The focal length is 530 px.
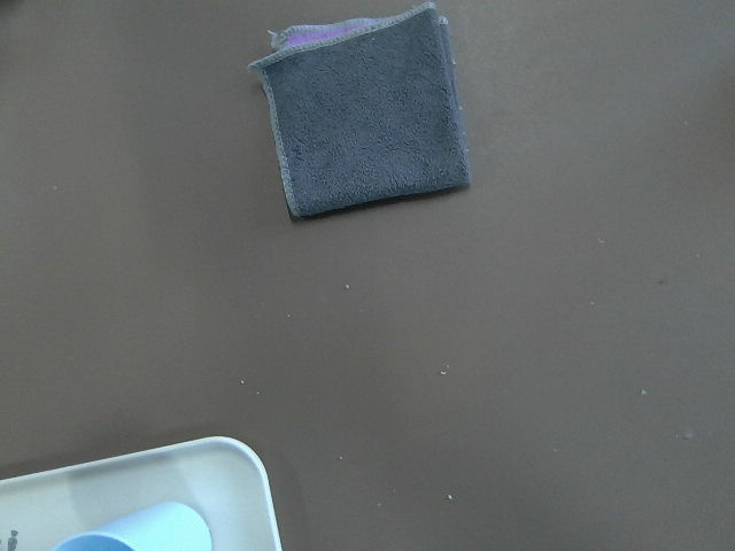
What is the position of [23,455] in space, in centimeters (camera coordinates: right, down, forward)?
(-24.7, 13.0, 37.8)

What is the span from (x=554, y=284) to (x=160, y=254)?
0.270 m

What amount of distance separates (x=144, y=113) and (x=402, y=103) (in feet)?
0.627

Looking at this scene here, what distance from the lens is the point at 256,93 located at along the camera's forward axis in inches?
14.93

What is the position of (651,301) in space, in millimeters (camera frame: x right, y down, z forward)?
(176, 17, 330)

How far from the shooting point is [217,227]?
14.72 inches

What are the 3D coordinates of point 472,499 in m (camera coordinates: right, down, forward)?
(0.065, 0.142, 0.333)

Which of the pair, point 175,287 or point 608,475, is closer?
point 608,475

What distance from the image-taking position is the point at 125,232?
0.383 meters

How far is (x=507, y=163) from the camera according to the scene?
35.1 centimetres

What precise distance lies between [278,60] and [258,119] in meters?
0.043

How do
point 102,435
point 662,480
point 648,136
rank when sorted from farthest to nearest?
point 102,435
point 648,136
point 662,480

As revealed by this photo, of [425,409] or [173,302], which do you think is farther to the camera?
[173,302]

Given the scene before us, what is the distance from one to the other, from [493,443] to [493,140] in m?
0.197

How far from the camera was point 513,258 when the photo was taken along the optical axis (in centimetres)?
34.4

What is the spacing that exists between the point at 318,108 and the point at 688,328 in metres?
0.275

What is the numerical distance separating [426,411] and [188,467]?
0.165m

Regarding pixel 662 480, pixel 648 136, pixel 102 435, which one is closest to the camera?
pixel 662 480

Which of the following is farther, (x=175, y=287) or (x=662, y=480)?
(x=175, y=287)

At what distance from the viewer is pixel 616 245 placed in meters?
0.336

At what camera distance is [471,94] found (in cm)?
35.8

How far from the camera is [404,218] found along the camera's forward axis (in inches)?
14.02

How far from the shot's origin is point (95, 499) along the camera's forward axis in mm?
366
